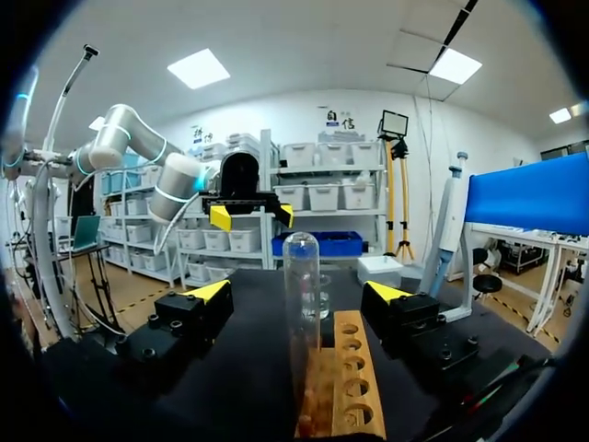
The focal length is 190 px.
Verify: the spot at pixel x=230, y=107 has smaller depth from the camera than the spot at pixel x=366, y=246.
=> no
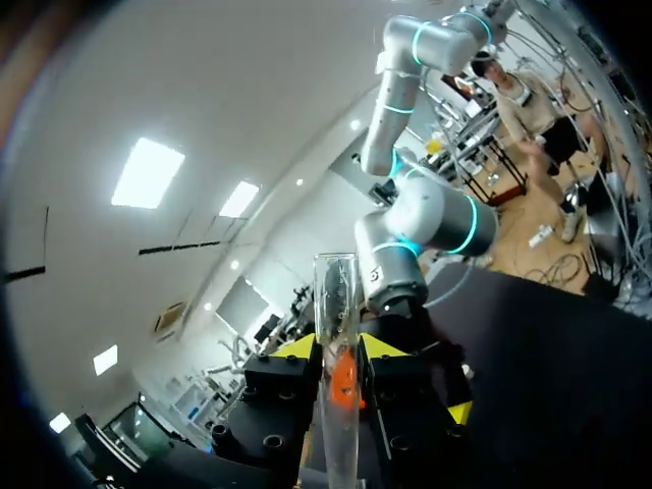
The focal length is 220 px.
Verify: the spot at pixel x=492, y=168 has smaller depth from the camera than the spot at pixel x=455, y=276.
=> no
